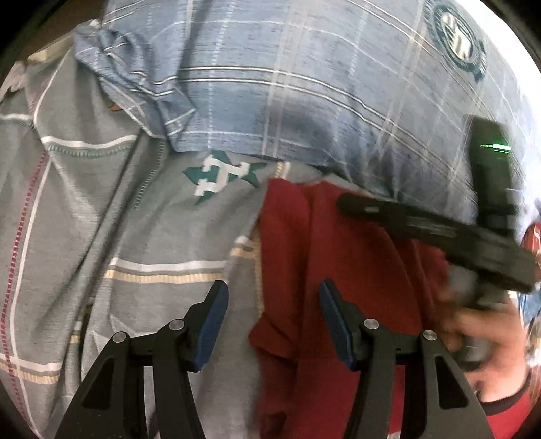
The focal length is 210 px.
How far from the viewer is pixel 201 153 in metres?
0.24

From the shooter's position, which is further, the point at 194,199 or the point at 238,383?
the point at 194,199

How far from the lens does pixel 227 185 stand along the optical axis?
0.20 metres

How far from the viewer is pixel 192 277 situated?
15.2 centimetres

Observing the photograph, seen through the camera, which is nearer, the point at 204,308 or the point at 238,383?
the point at 204,308

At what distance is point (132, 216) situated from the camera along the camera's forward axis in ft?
0.52

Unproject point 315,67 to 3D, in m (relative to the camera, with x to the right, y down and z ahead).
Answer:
(0.048, -0.179, 0.178)

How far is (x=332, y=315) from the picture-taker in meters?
0.09

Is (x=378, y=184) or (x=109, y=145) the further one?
(x=378, y=184)

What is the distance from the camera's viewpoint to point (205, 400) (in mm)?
97

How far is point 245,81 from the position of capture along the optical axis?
0.629ft

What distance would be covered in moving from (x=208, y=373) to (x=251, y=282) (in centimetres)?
7.7

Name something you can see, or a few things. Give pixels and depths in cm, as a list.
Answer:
- blue plaid pillow [304,84]: 19.1 cm
- dark red garment [355,270]: 14.2 cm
- grey patterned bedsheet [101,220]: 12.8 cm

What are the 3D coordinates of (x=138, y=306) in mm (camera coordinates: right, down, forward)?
(-103, 60, 129)

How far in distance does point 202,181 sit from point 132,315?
154 mm

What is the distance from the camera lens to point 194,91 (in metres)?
0.20

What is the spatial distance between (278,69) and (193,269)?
221 mm

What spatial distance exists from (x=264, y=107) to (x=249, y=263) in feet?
0.57
